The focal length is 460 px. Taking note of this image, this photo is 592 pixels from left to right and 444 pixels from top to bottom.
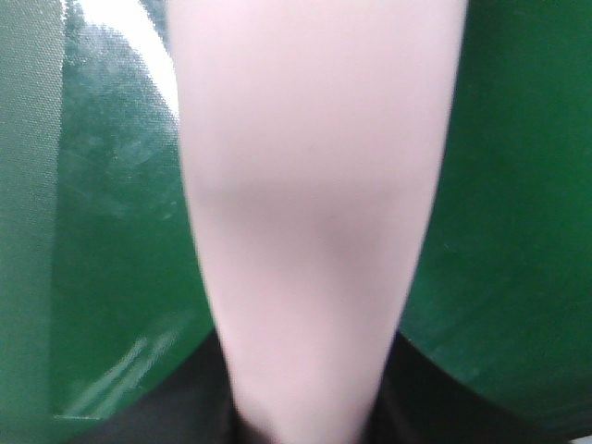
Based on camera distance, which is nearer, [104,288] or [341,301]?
[341,301]

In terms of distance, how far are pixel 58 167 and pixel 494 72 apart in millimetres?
204

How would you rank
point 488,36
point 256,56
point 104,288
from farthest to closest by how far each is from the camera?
point 104,288, point 488,36, point 256,56

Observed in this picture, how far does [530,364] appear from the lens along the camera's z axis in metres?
0.226

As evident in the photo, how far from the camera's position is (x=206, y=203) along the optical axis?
0.247 ft

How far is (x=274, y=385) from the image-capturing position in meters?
0.077

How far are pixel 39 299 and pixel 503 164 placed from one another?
23.2 cm

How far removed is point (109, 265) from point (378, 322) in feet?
0.594

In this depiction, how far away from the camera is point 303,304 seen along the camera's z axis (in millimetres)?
73

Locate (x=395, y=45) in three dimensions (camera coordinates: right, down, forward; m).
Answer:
(0.014, -0.023, 0.065)

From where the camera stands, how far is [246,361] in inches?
3.00

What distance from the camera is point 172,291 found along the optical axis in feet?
0.739

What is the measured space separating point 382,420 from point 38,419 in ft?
0.766

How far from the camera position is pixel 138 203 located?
0.717ft

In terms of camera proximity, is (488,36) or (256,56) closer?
(256,56)

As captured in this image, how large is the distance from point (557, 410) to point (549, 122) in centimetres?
14.2

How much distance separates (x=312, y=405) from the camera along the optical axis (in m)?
0.079

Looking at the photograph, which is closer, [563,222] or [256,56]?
[256,56]

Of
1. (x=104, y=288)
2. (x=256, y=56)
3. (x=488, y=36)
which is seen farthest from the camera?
(x=104, y=288)

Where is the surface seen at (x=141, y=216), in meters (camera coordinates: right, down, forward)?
(-0.074, 0.006, 0.220)

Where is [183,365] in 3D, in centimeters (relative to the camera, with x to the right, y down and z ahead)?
(-2.1, 3.0, 8.5)

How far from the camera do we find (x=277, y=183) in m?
0.069
